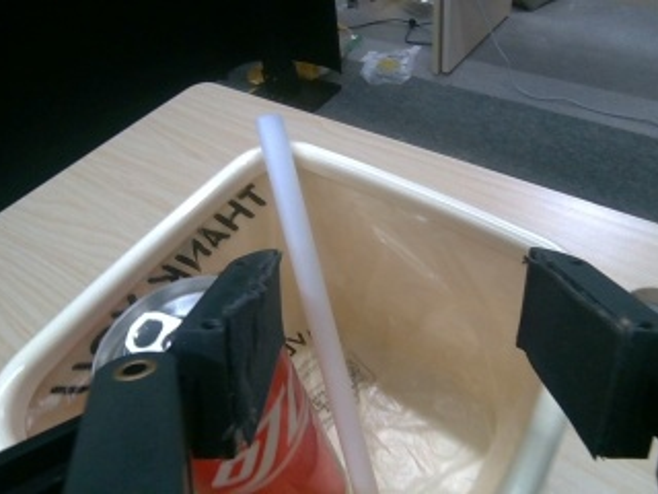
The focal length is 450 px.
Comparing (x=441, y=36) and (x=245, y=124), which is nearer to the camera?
(x=245, y=124)

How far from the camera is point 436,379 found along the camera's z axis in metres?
0.263

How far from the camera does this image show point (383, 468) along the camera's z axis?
0.804 ft

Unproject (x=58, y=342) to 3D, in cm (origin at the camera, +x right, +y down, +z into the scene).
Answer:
(-9.5, 3.4, 16.3)

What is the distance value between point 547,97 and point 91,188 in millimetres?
1522

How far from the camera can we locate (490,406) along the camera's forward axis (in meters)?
0.244

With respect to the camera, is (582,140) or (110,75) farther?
(582,140)

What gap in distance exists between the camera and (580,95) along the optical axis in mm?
1492

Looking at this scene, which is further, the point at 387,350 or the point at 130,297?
the point at 387,350

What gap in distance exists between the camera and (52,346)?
0.162 metres

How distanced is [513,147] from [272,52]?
2.985ft

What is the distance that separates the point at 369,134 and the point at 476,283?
0.959 ft

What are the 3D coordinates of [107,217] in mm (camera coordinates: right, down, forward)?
(-206, -28, 432)

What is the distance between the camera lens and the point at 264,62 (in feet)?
5.352

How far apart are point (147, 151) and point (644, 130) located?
4.853ft

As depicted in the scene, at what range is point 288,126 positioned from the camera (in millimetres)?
483

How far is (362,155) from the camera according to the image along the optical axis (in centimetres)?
43.1
